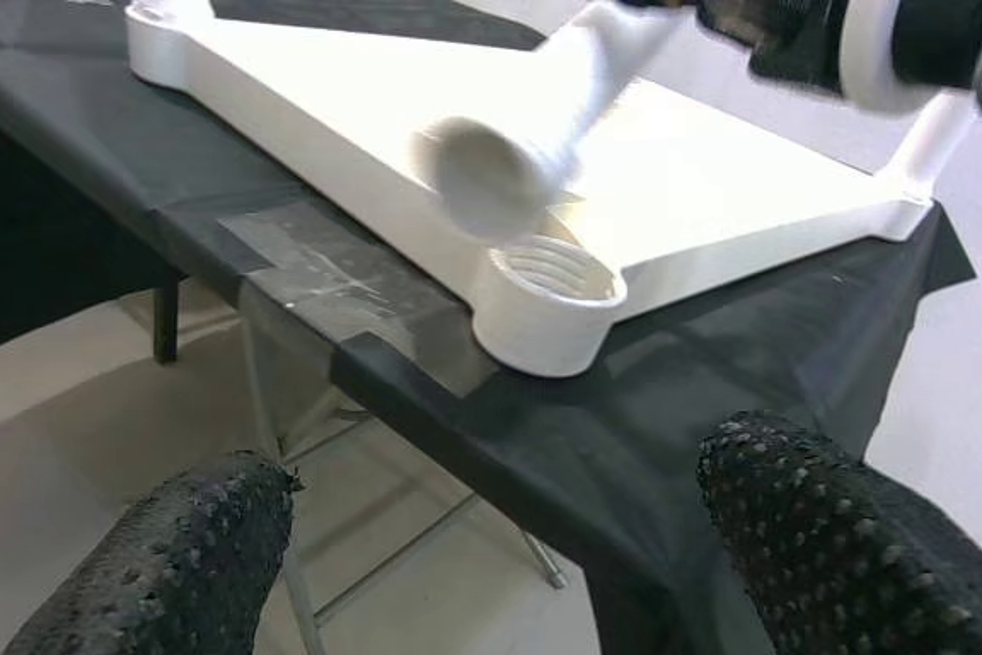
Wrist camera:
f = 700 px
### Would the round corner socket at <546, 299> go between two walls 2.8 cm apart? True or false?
False.

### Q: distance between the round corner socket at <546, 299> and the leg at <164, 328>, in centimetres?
115.3

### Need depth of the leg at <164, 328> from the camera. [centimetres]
125.1

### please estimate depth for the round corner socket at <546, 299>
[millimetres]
253

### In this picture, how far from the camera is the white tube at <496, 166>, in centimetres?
18.5

